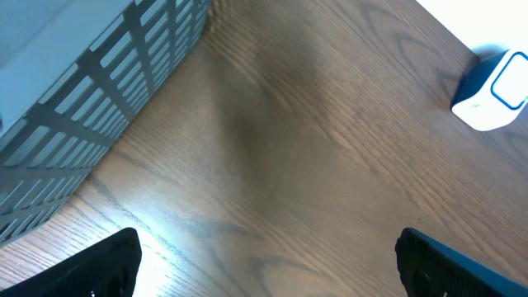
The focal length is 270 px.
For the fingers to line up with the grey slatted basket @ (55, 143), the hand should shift 14.5 centimetres left.
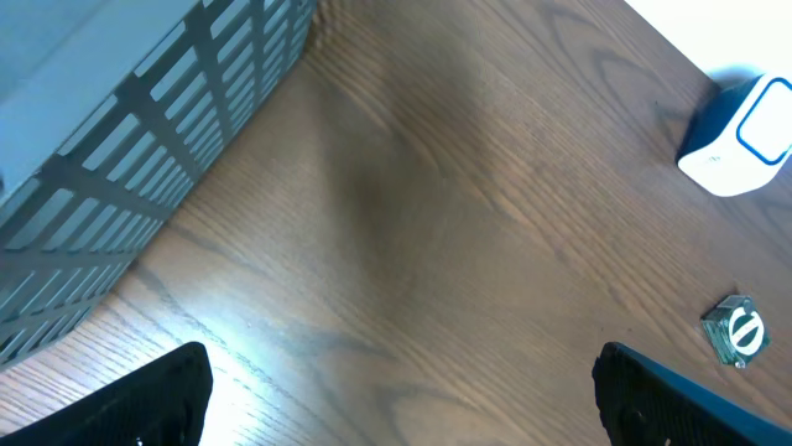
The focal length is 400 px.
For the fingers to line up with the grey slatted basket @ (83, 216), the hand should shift 14.5 centimetres left.
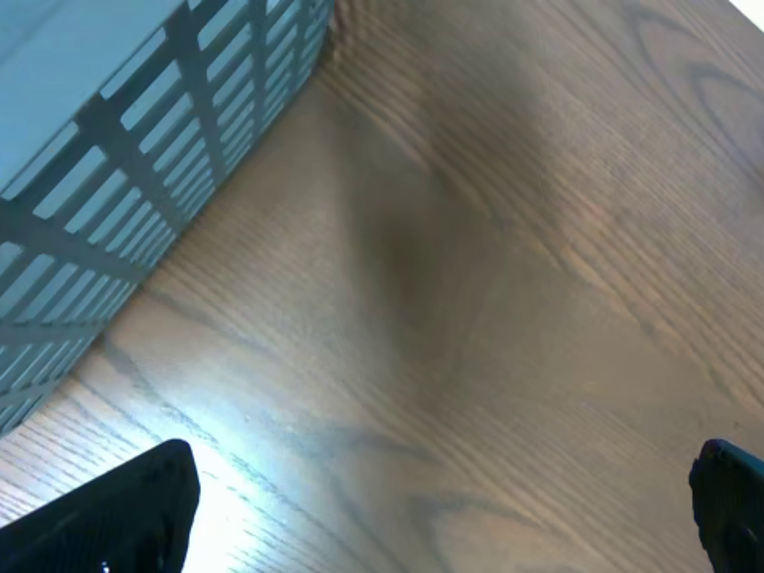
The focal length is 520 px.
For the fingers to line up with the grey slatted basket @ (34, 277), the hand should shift 14.5 centimetres left.
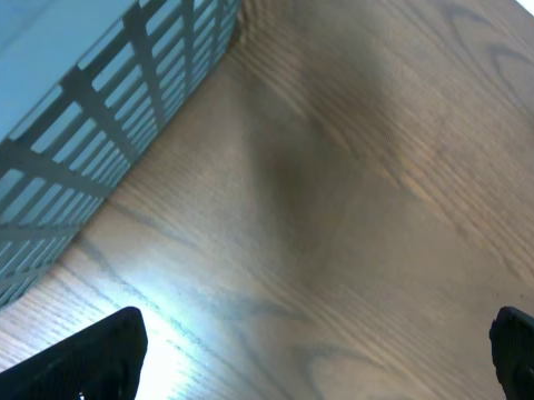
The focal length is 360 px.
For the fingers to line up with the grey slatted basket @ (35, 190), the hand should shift 14.4 centimetres left.
